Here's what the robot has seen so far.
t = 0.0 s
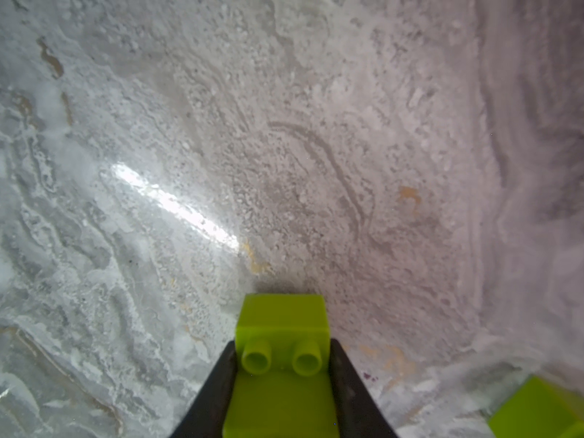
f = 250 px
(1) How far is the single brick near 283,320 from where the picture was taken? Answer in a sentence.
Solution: The distance from the camera to the single brick near 283,320 comes out to 0.086 m.
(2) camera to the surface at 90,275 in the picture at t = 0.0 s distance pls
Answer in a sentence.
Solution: Relative to the camera, the surface at 90,275 in the picture at t = 0.0 s sits at a depth of 0.105 m.
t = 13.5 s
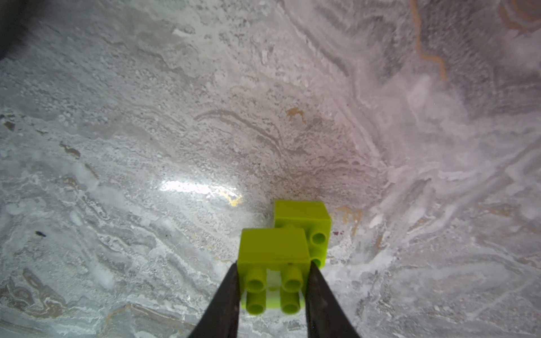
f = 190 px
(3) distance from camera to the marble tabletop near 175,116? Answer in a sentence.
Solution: The marble tabletop near 175,116 is at a depth of 0.106 m.
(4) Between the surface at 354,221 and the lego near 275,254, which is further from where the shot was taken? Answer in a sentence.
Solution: Of the lego near 275,254 and the surface at 354,221, the one with the larger depth is the surface at 354,221.
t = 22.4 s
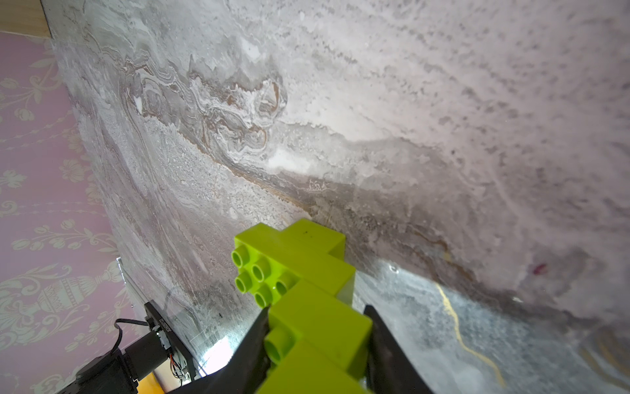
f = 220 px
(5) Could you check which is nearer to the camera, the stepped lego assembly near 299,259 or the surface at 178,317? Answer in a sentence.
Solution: Looking at the stepped lego assembly near 299,259 and the surface at 178,317, the camera sits closer to the stepped lego assembly near 299,259.
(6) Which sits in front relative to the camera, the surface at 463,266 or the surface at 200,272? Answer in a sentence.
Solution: Between the surface at 463,266 and the surface at 200,272, the lens is nearest to the surface at 463,266.
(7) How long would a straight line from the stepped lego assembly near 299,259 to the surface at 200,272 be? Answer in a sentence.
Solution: The distance from the stepped lego assembly near 299,259 to the surface at 200,272 is 0.220 m.
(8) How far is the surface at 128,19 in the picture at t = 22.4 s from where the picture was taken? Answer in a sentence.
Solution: Along the camera's viewing axis, the surface at 128,19 in the picture at t = 22.4 s is 0.211 m out.
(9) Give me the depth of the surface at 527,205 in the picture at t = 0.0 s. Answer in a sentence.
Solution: The surface at 527,205 in the picture at t = 0.0 s appears at a camera distance of 0.092 m.
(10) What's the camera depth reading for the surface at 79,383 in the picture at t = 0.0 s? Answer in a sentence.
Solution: Measured from the camera, the surface at 79,383 in the picture at t = 0.0 s is 0.125 m away.
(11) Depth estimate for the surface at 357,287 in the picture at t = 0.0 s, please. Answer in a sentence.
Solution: In camera coordinates, the surface at 357,287 in the picture at t = 0.0 s has a depth of 0.104 m.
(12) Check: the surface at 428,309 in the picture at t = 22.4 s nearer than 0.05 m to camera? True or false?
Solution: False.
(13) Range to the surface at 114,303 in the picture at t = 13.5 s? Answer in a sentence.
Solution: The surface at 114,303 in the picture at t = 13.5 s lies at roughly 0.153 m from the camera.
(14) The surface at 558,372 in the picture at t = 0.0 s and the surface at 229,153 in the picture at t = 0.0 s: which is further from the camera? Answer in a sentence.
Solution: Comparing how far the surface at 558,372 in the picture at t = 0.0 s and the surface at 229,153 in the picture at t = 0.0 s are from the camera, the farther is the surface at 558,372 in the picture at t = 0.0 s.
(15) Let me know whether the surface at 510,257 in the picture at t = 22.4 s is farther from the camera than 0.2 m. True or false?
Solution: False.
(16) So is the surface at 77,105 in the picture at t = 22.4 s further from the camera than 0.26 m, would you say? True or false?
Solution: True.
